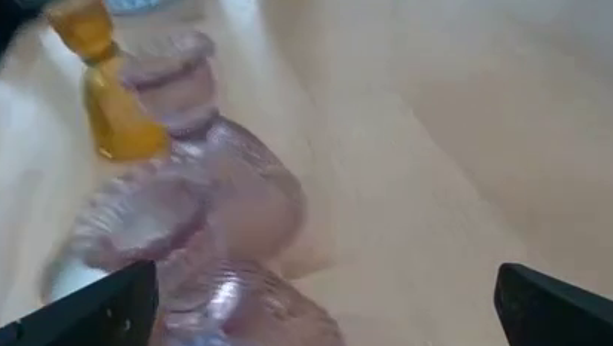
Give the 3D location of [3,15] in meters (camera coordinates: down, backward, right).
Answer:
(-0.192, -0.588, -0.370)

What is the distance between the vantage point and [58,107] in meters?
0.393

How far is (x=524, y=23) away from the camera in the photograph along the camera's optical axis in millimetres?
310

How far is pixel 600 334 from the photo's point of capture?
0.077 metres

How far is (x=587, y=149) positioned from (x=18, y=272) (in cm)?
28.8

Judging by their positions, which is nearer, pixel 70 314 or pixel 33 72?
pixel 70 314

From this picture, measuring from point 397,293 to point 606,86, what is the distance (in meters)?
0.156

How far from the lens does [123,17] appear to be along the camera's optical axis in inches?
20.25

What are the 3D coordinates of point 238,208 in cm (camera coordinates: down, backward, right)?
(1.5, -20.6, -2.9)

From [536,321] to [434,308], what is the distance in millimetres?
89

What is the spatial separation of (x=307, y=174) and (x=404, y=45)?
0.129m

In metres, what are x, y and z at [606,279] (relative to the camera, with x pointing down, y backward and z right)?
(0.038, -0.171, 0.105)

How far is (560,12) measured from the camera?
1.017 ft

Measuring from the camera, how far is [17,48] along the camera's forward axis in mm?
536

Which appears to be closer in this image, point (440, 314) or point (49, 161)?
point (440, 314)

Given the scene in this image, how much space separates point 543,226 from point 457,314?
53 millimetres

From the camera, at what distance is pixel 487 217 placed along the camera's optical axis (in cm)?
20.5

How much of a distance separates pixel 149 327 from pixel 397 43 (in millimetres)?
276

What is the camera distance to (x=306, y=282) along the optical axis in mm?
201

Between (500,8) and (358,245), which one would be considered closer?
(358,245)

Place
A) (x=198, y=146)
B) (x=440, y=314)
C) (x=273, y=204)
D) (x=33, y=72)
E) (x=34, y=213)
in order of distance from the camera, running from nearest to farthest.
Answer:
(x=440, y=314) → (x=198, y=146) → (x=273, y=204) → (x=34, y=213) → (x=33, y=72)

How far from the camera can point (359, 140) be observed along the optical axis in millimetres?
264

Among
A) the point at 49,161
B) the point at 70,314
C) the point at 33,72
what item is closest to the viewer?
the point at 70,314
